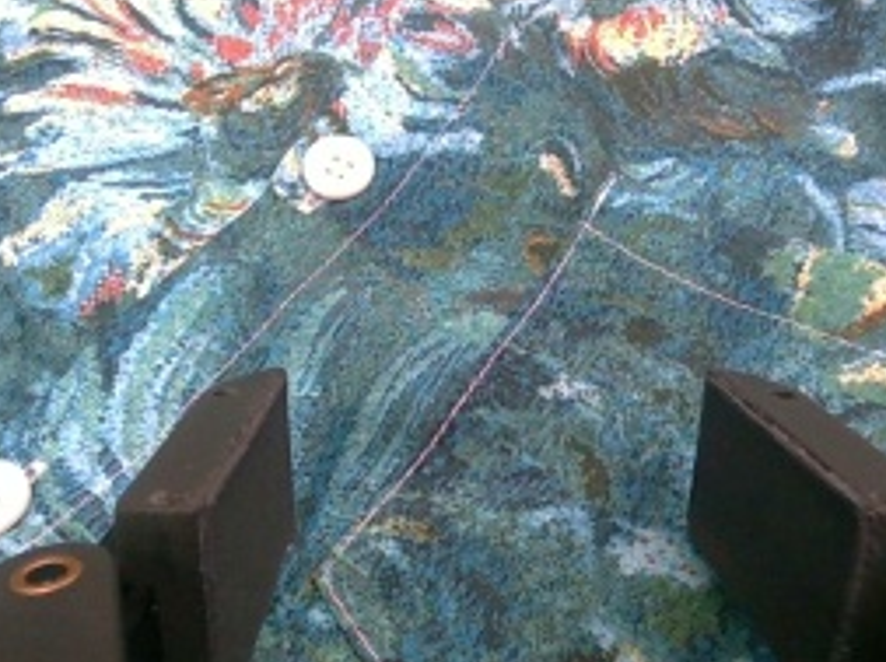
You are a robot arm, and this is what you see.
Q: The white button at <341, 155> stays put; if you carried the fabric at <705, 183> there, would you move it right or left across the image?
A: left
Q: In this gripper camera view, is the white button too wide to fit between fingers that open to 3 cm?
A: no
